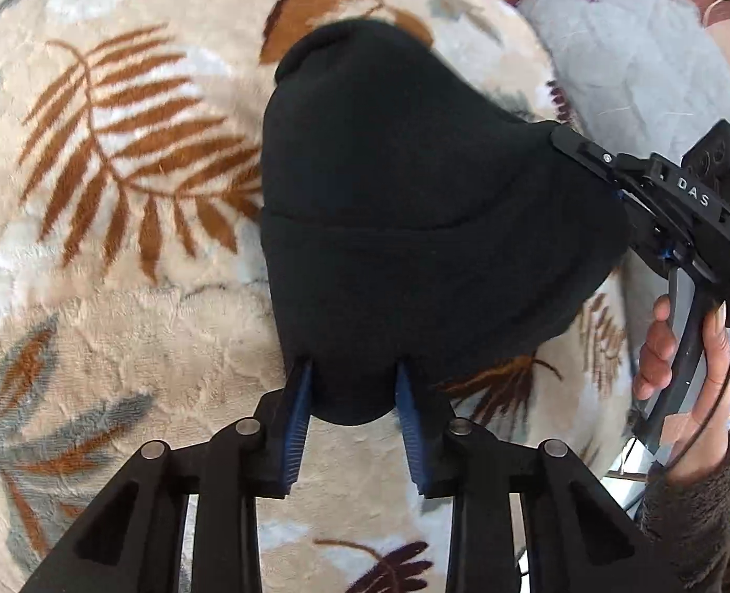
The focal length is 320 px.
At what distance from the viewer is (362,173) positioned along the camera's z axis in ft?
0.373

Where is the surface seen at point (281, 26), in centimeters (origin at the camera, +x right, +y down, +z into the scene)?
(-4.8, -16.1, 13.7)

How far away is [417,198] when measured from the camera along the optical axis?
0.119 m

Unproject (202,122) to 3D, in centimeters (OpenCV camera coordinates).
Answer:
(-7.2, -7.7, 11.5)

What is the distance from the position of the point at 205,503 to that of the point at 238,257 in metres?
0.091

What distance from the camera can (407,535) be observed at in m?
0.134

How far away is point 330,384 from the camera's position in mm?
118

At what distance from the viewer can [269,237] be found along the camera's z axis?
0.117 metres

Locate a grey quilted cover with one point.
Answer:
(630, 70)

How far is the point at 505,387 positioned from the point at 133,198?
0.705ft

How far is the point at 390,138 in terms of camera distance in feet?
0.373

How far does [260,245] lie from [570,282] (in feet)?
0.482

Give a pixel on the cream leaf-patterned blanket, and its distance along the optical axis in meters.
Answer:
[106, 305], 0.092 meters

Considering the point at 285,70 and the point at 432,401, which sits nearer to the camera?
the point at 432,401

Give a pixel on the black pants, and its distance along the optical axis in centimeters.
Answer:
(421,200), 12.0 centimeters

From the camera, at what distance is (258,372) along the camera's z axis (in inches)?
4.62

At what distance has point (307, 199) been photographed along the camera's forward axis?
0.372 feet

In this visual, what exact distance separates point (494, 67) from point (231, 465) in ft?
1.145

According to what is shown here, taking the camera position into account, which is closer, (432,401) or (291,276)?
(432,401)
